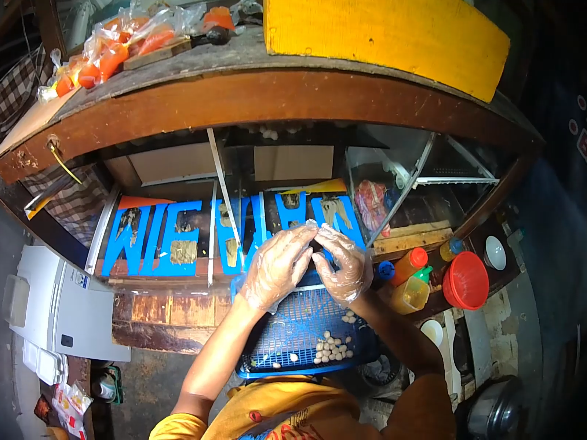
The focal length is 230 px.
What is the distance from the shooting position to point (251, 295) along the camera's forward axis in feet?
1.152

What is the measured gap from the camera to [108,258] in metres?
0.529

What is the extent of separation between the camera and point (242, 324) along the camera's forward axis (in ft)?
1.129

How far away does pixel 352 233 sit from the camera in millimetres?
674

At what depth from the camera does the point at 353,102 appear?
232 millimetres

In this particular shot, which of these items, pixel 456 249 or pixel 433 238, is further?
pixel 433 238

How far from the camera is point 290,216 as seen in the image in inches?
26.87

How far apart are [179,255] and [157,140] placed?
32.8 centimetres

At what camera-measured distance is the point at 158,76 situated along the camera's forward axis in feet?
0.546

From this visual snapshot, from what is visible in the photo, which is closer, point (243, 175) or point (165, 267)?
point (165, 267)

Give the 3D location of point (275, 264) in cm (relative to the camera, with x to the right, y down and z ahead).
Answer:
(-2.6, 6.9, 34.1)

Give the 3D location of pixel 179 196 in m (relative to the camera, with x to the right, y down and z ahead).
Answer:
(-0.426, -0.088, 0.777)

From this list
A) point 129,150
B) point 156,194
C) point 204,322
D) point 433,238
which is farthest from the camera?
point 156,194

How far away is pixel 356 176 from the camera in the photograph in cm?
80.9

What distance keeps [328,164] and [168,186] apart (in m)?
0.584

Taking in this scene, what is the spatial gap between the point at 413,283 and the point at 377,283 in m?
0.127

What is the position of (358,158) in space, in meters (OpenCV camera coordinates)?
(0.250, -0.228, 0.814)

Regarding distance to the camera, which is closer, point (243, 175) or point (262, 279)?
point (262, 279)

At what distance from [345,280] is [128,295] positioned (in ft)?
2.361

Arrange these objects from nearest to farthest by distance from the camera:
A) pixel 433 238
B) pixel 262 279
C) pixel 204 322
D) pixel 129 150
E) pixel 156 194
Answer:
pixel 262 279
pixel 129 150
pixel 204 322
pixel 433 238
pixel 156 194

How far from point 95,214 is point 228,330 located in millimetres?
1037

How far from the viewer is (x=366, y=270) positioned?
14.74 inches

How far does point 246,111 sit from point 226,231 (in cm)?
46.6
